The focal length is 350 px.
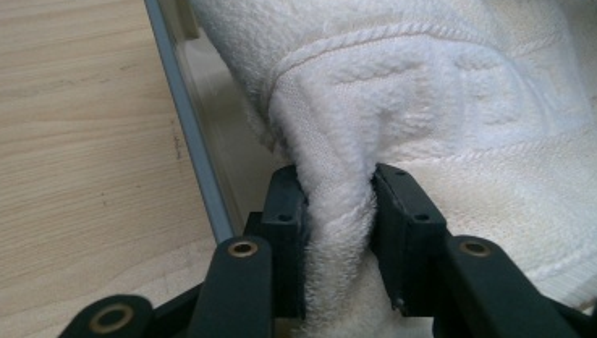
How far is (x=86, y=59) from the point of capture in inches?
9.41

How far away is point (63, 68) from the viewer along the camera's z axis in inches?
9.20

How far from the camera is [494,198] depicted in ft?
0.387

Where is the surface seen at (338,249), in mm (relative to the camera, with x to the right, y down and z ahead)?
(10, 20, 88)

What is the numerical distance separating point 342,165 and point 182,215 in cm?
12.3

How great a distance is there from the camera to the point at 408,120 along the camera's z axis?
10.9 centimetres

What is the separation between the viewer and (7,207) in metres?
0.183

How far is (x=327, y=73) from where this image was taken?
9.2cm

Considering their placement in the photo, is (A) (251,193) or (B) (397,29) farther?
(A) (251,193)

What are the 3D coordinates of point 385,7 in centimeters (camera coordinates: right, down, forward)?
(2.5, -4.7, 10.1)

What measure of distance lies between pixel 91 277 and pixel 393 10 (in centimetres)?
17.3

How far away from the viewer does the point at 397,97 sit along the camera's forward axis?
0.101 metres

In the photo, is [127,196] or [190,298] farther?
[127,196]

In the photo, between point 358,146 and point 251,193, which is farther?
point 251,193

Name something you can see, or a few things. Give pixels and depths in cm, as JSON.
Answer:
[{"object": "towel", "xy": [445, 101], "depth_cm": 11.4}]

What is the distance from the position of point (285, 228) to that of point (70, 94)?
21.3 cm

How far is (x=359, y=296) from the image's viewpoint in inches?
3.59

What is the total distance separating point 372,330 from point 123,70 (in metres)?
0.227
